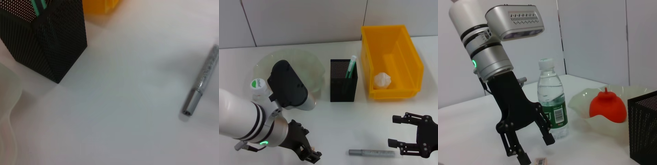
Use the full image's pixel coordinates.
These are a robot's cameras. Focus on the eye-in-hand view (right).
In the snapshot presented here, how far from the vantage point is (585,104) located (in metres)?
0.55

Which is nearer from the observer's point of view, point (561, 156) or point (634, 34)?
point (561, 156)

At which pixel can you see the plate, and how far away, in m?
(588, 104), 0.555 m

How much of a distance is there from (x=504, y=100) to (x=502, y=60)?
63 mm

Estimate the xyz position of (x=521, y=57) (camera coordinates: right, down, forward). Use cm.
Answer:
(-12.6, -11.2, 93.3)

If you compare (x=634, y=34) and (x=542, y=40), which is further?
(x=542, y=40)

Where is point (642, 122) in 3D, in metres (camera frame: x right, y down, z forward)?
(0.142, 0.061, 0.322)

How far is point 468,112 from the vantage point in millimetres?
710

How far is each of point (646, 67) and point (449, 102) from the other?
2.394 feet

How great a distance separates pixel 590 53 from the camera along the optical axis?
32.82 inches

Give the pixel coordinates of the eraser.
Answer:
(541,160)

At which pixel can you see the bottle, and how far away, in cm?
[551,99], 43.8 cm

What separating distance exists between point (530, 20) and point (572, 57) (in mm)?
673

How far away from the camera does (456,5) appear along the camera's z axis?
30.9cm

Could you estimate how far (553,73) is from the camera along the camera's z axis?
0.44 metres

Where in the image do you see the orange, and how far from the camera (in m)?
(608, 107), 0.480 m

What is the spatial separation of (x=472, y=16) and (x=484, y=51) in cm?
5.3

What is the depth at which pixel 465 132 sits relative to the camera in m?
0.57

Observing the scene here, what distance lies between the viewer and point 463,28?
1.020 feet

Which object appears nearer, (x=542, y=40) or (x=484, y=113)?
(x=484, y=113)

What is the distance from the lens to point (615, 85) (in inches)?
23.28
